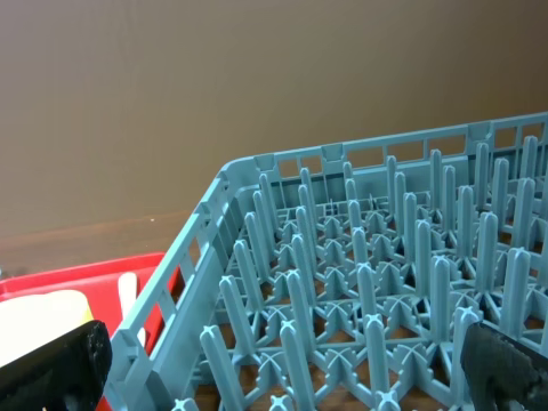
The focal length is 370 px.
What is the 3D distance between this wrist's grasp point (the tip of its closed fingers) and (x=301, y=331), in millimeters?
210

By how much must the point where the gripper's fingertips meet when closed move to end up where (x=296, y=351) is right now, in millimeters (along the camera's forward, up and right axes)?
(136, -56, 11)

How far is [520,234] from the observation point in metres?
0.360

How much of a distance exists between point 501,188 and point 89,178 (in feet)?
2.018

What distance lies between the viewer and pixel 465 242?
373 mm

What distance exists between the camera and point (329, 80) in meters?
0.554

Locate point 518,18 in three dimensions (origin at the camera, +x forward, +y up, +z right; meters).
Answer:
(0.505, 0.264, 0.346)

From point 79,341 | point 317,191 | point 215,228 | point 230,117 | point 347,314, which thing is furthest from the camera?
point 230,117

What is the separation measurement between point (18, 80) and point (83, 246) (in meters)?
0.275

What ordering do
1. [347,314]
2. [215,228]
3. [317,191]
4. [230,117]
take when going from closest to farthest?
[347,314], [215,228], [317,191], [230,117]

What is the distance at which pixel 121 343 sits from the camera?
0.234m

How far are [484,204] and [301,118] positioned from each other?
0.289 metres

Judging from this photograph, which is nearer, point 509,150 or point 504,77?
point 509,150

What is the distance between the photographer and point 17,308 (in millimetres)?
430

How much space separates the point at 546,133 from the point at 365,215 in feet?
0.779

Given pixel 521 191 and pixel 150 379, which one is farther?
pixel 521 191

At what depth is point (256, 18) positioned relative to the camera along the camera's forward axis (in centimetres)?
52.6

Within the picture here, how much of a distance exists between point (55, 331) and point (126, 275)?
107 mm

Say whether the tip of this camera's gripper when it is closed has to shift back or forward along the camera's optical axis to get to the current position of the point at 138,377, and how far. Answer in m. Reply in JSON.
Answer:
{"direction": "forward", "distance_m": 0.146}

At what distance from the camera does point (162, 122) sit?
23.43 inches

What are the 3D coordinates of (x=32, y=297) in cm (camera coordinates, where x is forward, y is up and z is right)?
(44.3, -10.8, -28.4)

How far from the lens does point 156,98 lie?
0.581 m

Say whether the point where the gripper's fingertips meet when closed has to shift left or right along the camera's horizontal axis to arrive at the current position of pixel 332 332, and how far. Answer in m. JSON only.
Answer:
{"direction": "right", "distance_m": 0.048}

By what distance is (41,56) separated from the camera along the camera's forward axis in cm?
56.5

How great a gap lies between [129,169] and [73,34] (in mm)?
213

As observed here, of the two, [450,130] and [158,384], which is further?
[450,130]

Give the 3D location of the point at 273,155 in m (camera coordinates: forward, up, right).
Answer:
(0.489, 0.065, 0.000)
